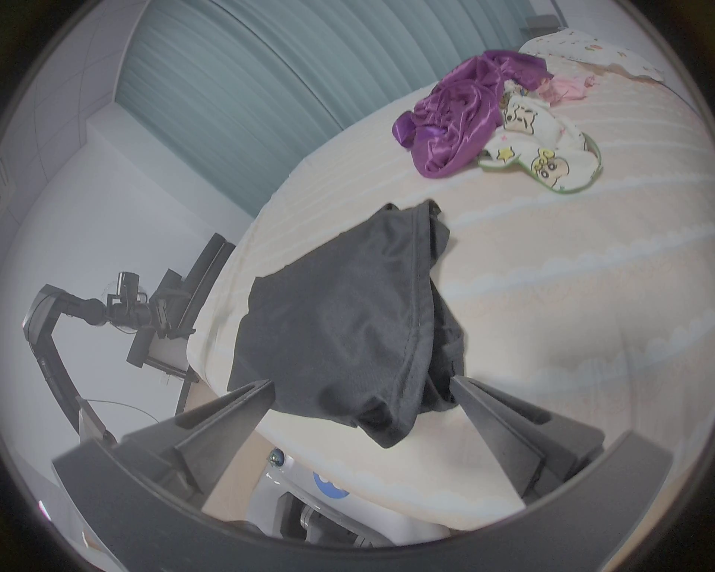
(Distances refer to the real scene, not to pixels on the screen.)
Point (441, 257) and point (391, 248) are five centimetres apart.
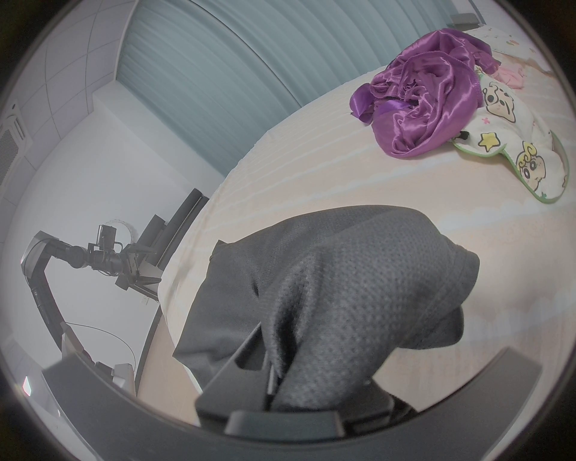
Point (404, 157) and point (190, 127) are two hundred forty-five centimetres apart.
